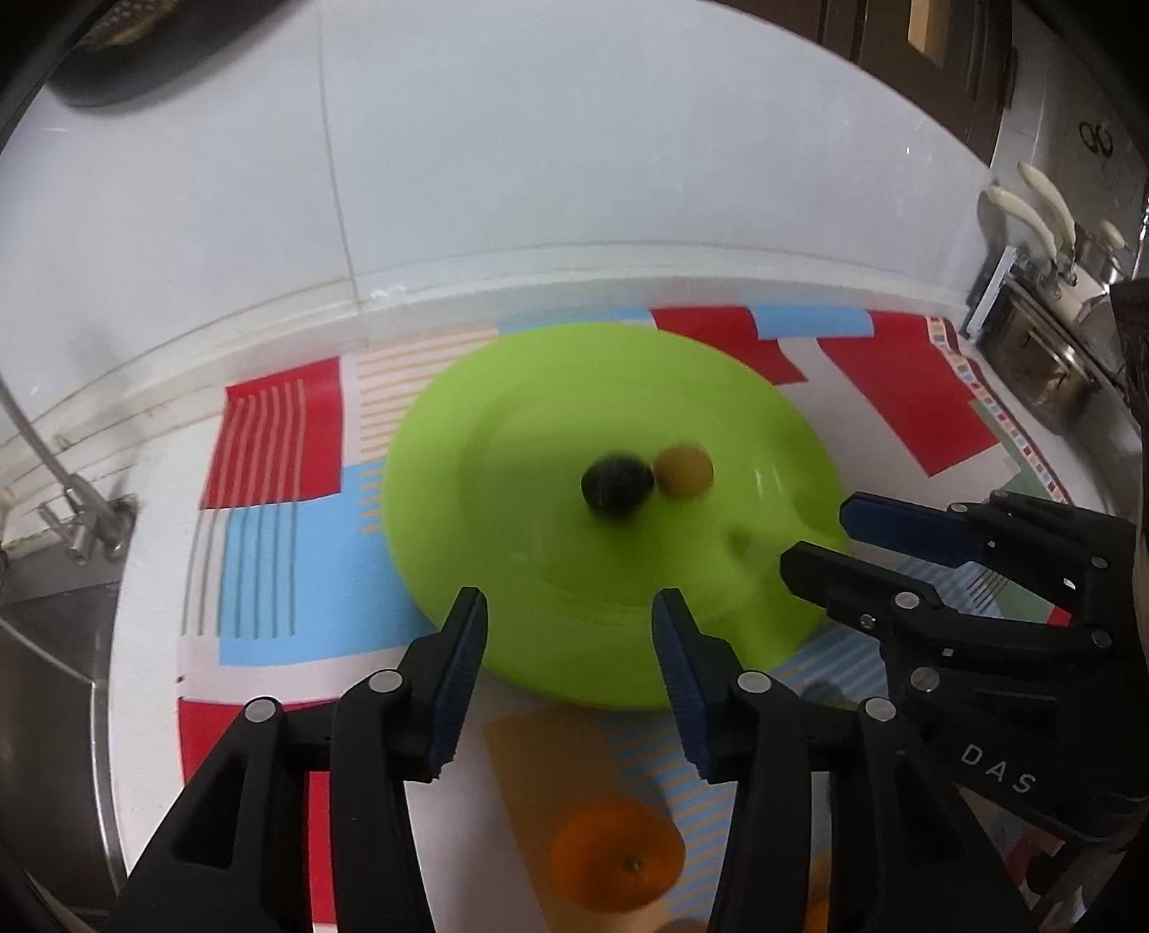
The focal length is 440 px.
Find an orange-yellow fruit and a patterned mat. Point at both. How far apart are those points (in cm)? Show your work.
Orange-yellow fruit: pixel (686, 471), depth ≈ 19.2 cm
Patterned mat: pixel (281, 517), depth ≈ 18.5 cm
Offset across the image ≈ 19.6 cm
Depth offset = 19.2 - 18.5 = 0.7 cm
Total distance = √(offset across the image² + depth offset²) = √(19.6² + 0.7²) = 19.6 cm
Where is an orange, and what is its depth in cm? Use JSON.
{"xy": [616, 855], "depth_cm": 9.1}
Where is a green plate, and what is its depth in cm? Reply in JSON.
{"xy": [503, 402], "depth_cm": 22.6}
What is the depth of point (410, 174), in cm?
18.5
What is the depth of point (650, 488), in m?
0.191
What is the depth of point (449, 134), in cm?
17.4
